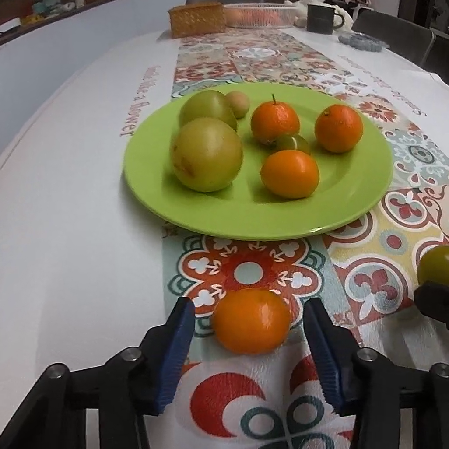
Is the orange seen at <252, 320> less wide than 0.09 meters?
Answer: yes
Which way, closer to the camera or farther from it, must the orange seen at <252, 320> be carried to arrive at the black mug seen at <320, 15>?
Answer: farther
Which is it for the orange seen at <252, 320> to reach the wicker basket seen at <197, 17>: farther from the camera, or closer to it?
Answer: farther
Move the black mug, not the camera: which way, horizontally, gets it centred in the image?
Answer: left
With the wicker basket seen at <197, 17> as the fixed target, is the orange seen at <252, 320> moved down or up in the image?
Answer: up
